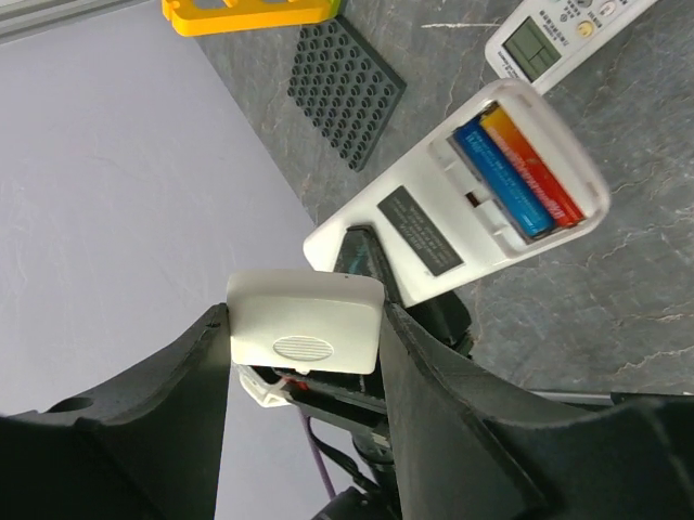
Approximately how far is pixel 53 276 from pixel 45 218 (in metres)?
0.078

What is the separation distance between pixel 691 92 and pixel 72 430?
31.5 cm

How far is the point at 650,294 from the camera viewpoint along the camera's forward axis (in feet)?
1.098

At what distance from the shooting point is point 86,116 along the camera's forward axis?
24.56 inches

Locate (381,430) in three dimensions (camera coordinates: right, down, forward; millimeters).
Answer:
(16, 82, 226)

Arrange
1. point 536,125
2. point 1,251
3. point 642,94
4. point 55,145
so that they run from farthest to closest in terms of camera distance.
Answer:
point 55,145
point 1,251
point 642,94
point 536,125

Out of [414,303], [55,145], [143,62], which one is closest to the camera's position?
[414,303]

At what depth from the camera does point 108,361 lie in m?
0.572

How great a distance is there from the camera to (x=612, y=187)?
315mm

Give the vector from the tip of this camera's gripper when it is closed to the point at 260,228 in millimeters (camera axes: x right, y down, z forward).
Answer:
(-116, -65, 541)

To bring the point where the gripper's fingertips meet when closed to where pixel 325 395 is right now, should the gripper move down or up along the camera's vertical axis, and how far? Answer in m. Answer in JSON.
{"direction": "down", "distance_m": 0.056}

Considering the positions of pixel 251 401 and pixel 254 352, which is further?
pixel 251 401

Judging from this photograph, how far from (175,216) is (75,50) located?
27.8 cm

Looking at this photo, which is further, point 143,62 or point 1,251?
point 143,62

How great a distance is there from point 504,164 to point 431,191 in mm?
28

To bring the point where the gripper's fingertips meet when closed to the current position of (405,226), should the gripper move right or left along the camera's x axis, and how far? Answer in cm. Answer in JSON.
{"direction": "right", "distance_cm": 3.5}

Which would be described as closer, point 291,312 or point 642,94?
point 291,312

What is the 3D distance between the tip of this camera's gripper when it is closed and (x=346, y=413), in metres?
0.112

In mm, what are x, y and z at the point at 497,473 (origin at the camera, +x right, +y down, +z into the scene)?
(17, 25, 55)

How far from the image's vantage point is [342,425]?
0.806 feet

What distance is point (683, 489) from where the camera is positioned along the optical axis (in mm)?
33

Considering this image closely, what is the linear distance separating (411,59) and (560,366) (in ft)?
0.987

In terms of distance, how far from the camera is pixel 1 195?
0.561 metres

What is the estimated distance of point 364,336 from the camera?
5.66 inches

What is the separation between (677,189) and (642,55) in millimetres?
80

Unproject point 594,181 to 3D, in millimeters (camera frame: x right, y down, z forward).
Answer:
(72, -23, 142)

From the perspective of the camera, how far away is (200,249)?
648mm
